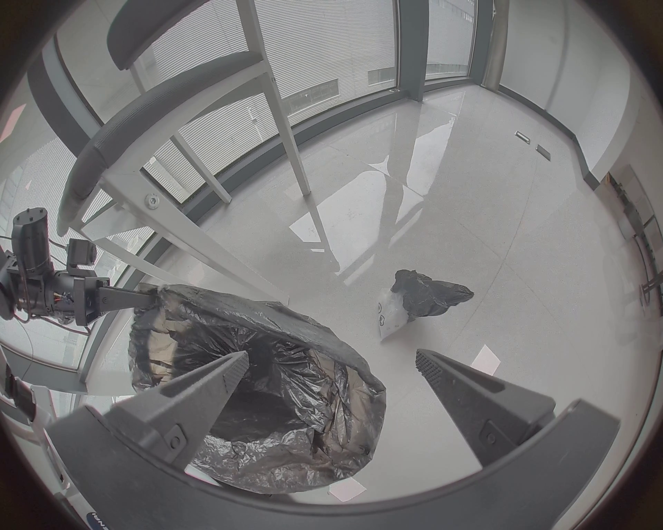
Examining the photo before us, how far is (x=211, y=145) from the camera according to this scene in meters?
0.533

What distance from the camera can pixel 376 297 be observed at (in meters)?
0.416

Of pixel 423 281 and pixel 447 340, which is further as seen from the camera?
pixel 447 340

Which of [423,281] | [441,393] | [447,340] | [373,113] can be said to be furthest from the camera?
[373,113]

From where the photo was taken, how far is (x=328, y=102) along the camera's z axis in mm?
693

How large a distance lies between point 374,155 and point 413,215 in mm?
320

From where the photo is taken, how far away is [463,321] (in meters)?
0.356

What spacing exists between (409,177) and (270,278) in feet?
1.842

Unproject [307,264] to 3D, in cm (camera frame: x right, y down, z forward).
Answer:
(-6.0, -0.2, 47.9)

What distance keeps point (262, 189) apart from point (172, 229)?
0.569 metres

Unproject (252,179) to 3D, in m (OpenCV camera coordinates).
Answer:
(-0.326, -0.362, 0.671)

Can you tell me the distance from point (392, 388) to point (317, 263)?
35.6cm

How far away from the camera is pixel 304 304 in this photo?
17.22 inches

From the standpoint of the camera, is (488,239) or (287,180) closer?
(488,239)

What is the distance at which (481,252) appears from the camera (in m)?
0.409

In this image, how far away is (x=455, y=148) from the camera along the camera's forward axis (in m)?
0.589

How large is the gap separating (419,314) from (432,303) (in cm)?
3.1

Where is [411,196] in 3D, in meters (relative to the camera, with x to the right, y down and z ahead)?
(0.258, -0.221, 0.517)

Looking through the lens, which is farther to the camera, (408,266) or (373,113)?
(373,113)

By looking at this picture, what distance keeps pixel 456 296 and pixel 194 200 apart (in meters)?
0.874

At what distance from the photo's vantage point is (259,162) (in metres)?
0.646

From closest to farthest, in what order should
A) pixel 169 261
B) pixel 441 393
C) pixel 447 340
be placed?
pixel 441 393 → pixel 447 340 → pixel 169 261

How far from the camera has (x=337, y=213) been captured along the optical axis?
1.745ft
